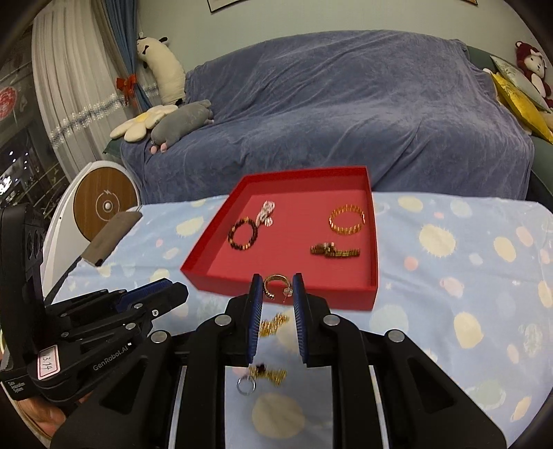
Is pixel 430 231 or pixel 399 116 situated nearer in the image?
pixel 430 231

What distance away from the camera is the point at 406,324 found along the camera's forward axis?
0.18 m

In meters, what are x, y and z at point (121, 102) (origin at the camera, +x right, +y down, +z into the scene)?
(-1.220, -0.959, 1.134)

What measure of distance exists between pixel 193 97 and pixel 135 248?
1.39 metres

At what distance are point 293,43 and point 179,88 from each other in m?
0.99

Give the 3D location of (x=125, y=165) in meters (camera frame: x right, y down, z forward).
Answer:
(-0.929, -0.363, 1.037)

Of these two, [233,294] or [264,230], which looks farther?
[264,230]

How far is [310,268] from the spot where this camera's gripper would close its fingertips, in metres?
0.15

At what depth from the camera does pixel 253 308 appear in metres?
0.09

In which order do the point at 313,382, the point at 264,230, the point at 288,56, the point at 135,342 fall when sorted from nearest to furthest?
1. the point at 135,342
2. the point at 313,382
3. the point at 264,230
4. the point at 288,56

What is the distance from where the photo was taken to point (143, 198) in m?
1.13

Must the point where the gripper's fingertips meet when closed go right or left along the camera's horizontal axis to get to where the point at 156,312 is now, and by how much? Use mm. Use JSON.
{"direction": "left", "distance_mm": 86}

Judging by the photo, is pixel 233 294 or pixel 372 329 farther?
pixel 233 294

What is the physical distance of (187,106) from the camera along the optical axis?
1.10m

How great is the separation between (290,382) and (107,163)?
4.284ft

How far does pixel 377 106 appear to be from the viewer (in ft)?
2.49

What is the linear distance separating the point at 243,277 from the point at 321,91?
3.348ft

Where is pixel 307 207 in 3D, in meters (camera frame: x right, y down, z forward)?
(0.053, -0.029, 0.368)

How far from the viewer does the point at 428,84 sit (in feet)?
2.33

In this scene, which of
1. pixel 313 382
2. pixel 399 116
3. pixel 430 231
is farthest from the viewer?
pixel 399 116

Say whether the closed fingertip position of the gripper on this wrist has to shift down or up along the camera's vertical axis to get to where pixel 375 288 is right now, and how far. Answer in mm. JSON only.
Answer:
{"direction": "down", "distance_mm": 22}

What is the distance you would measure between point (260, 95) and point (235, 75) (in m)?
0.34

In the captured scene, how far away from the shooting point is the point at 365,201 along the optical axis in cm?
34.1

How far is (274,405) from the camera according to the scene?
0.495 ft

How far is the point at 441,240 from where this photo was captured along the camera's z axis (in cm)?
24.2

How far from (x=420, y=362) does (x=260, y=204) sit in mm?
384

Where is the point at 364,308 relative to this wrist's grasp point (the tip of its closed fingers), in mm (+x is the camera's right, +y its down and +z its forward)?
(93, 54, 73)
